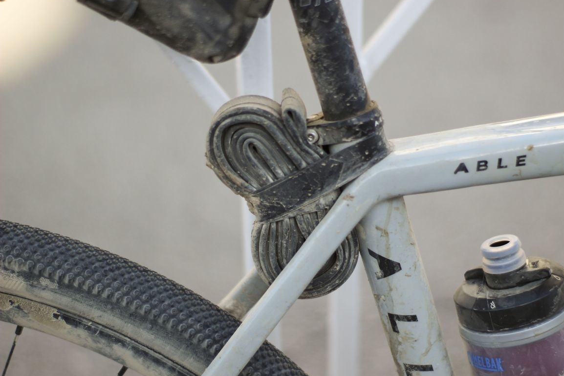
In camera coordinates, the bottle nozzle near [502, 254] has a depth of 0.56 m.
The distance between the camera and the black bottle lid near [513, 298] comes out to 0.55 m.
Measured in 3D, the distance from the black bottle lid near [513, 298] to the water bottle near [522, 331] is 0.02 m.
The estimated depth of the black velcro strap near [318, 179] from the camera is 0.53 m.
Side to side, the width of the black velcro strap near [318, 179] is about 0.02 m.
